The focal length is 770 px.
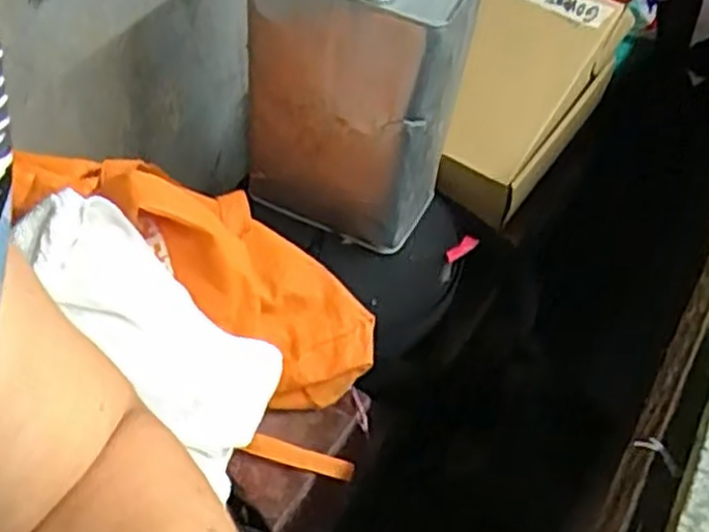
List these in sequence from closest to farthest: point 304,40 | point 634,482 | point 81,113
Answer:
1. point 634,482
2. point 304,40
3. point 81,113

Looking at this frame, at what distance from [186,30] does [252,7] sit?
150 mm

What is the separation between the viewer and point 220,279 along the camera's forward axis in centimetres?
53.2

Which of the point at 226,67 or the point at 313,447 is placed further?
the point at 226,67

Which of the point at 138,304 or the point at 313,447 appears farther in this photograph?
the point at 313,447

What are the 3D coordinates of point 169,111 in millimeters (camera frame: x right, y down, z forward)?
(-176, -145, 726)

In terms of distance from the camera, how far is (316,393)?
1.955 feet

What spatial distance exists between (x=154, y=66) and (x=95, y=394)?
453 millimetres

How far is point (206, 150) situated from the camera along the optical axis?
2.762 feet

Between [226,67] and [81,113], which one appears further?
[226,67]

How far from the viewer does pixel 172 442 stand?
0.317 meters

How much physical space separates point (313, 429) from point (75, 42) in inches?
13.94

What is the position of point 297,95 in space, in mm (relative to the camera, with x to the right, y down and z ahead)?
(-45, -130, 597)

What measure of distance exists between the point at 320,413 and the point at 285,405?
0.099 ft

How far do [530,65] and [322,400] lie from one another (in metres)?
0.424

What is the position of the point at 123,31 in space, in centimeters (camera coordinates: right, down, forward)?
(-19.1, -19.2, 63.4)

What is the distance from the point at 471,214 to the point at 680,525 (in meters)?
0.461

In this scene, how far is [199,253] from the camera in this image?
0.522 meters

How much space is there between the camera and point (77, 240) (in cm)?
43.9

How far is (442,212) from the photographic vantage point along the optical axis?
763 millimetres

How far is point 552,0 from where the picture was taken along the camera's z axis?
2.494 ft

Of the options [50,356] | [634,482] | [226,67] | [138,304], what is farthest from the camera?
[226,67]

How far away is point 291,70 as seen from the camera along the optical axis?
0.584m
